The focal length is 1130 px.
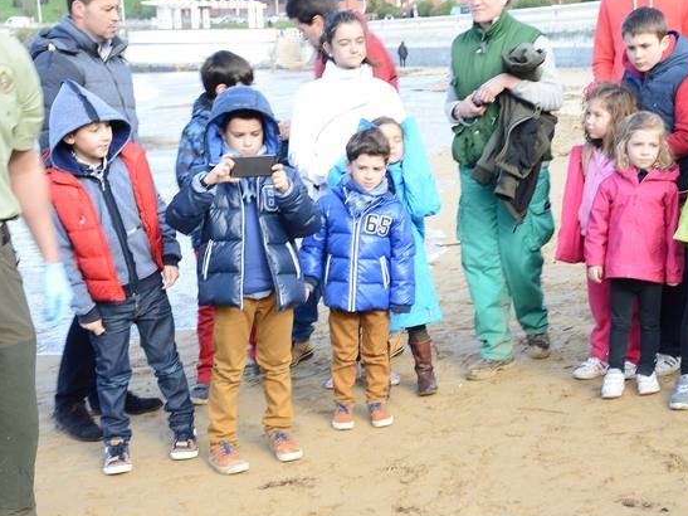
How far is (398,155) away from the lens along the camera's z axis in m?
6.66

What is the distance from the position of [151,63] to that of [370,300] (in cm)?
7776

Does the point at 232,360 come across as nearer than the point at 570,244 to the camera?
Yes

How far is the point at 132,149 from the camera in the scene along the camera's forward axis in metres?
6.25

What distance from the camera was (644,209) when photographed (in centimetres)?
646

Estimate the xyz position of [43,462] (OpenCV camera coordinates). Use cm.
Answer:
(-165, 114, 650)

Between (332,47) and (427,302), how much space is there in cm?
164

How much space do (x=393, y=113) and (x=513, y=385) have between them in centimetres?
186

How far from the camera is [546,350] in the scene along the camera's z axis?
7702 mm

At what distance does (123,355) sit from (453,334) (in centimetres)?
308

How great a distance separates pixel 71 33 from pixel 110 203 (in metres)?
1.35

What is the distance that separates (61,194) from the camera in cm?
590

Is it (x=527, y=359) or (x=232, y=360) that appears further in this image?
(x=527, y=359)

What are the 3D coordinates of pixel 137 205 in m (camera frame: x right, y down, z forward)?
(-1.06, -0.26, 6.15)

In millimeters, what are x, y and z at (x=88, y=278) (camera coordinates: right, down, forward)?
(-1280, 116, 6006)

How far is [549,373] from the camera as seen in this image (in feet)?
24.0

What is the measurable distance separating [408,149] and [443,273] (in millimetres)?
4010

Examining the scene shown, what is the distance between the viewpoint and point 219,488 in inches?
229

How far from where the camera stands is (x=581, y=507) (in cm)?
513

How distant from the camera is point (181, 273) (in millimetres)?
12505

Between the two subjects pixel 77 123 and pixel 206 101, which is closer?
pixel 77 123
